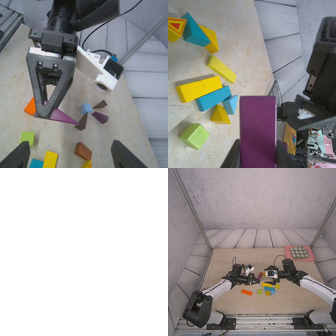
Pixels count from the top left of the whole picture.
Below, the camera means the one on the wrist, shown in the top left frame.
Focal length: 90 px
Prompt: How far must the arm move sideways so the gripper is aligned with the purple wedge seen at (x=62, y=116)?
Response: Should be 1.3 cm to the left.

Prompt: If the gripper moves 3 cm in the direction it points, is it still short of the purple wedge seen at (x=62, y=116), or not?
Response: yes

